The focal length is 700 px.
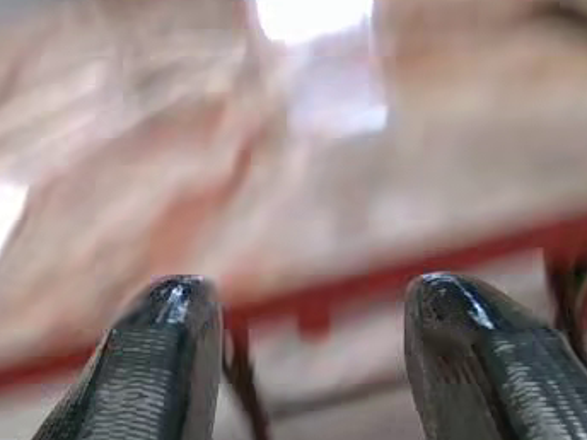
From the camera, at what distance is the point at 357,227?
9.59 inches

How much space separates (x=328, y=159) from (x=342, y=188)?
2.9 centimetres

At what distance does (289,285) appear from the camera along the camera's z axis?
0.740ft

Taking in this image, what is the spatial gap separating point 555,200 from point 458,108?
0.09 meters

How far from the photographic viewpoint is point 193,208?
0.28 metres

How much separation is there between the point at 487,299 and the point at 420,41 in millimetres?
343

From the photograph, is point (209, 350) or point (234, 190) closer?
point (209, 350)

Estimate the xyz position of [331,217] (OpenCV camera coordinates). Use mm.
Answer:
(14, -1, 253)

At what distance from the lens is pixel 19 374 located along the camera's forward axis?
0.23 metres

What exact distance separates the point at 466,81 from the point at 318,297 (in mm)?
159

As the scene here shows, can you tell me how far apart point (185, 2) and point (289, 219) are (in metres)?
0.54

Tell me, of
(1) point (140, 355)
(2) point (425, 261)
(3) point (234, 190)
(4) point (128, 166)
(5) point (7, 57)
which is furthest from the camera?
(5) point (7, 57)

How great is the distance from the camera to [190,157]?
0.34m

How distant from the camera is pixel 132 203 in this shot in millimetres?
305

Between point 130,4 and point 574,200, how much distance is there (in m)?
0.70

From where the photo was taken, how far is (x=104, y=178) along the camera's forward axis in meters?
0.34

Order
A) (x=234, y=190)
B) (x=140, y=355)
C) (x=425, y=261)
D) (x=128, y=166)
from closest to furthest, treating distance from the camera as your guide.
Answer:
1. (x=140, y=355)
2. (x=425, y=261)
3. (x=234, y=190)
4. (x=128, y=166)

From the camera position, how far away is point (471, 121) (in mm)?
294

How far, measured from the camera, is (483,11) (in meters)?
0.42

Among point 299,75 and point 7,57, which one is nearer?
point 299,75

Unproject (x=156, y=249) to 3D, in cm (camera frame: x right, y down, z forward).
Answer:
(-5.3, 1.2, 26.4)

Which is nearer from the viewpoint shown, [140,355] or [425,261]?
[140,355]

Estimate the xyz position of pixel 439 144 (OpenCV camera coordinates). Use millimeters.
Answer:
(59, -31, 284)
